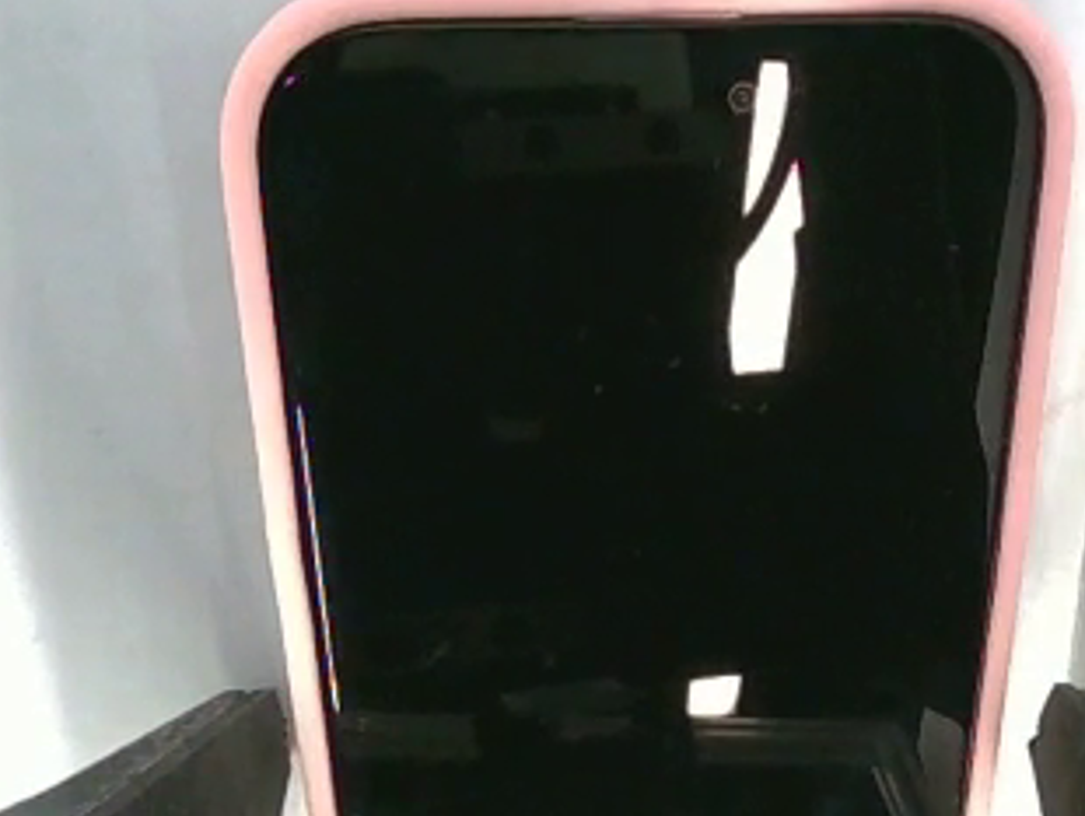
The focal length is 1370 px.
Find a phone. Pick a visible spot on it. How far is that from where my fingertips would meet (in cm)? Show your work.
Where the fingertips would meet: at (655, 713), depth ≈ 14.9 cm
Phone: at (645, 306), depth ≈ 12.7 cm
Ahead = object depth − fingertip depth = 12.7 − 14.9 = -2.2 cm
Right of the fingertips ≈ -0.1 cm
Down from the fingertips ≈ -4.0 cm
Total distance = √(ahead² + right² + down²) = √((-2.2)² + (-0.1)² + (-4.0)²) = 4.6 cm
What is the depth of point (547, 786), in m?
0.149
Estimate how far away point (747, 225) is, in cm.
12.5
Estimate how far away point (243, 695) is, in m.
0.140
